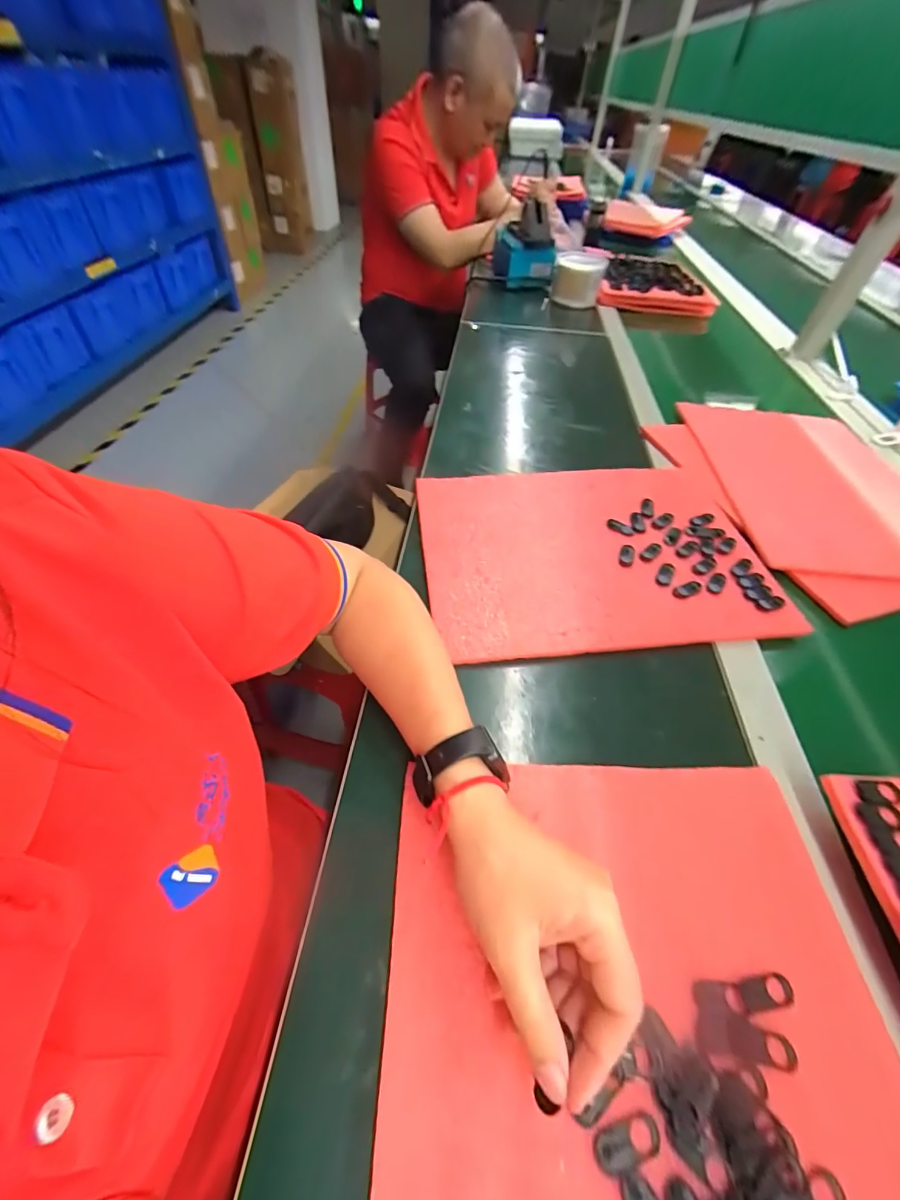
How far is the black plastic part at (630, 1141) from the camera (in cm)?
19.8
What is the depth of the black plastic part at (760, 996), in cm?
23.4
